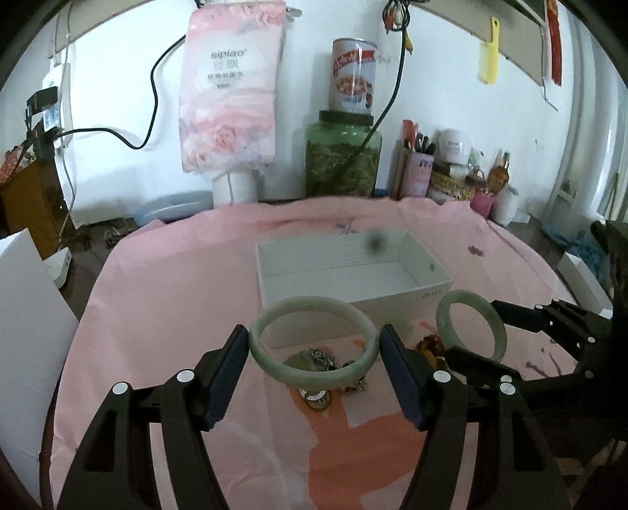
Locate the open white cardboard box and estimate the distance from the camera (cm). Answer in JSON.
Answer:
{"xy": [353, 274], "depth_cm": 27.7}

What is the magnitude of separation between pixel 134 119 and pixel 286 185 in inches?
12.67

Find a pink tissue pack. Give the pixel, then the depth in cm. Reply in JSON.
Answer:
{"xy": [232, 90], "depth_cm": 22.7}

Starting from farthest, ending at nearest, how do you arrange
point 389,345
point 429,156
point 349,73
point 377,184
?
point 377,184, point 429,156, point 349,73, point 389,345

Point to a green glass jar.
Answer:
[343,156]

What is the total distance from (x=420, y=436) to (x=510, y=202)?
0.543m

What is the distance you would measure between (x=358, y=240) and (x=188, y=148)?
24.4cm

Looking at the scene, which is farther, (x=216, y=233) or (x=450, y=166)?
(x=450, y=166)

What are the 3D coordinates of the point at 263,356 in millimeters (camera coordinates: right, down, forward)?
(-23, 41, 103)

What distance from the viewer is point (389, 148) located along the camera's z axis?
0.413 m

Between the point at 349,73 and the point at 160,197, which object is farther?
the point at 160,197

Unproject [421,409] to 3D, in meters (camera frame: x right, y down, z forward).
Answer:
(0.034, 0.046, 0.062)

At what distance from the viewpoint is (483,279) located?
0.942 ft

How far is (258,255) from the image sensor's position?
0.729 feet

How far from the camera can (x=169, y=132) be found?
310 millimetres

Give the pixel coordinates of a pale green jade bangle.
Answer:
(314, 372)

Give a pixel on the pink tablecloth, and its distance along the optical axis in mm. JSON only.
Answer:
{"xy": [165, 321], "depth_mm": 204}

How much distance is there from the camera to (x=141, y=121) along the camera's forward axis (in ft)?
0.908

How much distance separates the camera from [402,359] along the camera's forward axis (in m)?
0.086

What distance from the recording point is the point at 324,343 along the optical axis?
206 mm

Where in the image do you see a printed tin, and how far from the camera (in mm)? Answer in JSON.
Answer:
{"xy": [353, 74], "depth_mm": 245}

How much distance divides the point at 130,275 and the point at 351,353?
0.272m

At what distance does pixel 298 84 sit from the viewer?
311mm
